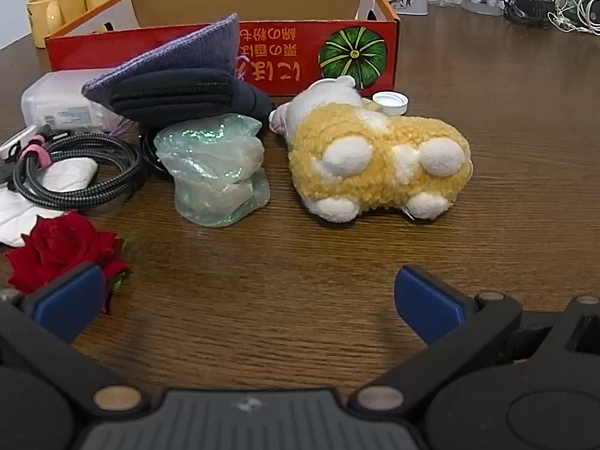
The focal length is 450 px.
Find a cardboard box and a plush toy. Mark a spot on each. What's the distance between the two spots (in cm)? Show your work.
Cardboard box: at (301, 32), depth ≈ 36.0 cm
Plush toy: at (355, 157), depth ≈ 21.4 cm
Offset in the image plane ≈ 10.6 cm
Depth offset = 36.0 - 21.4 = 14.6 cm
Total distance = √(offset in the image plane² + depth offset²) = √(10.6² + 14.6²) = 18.0 cm
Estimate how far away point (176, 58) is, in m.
0.242
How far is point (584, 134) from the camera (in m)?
0.306
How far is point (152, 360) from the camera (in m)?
0.175
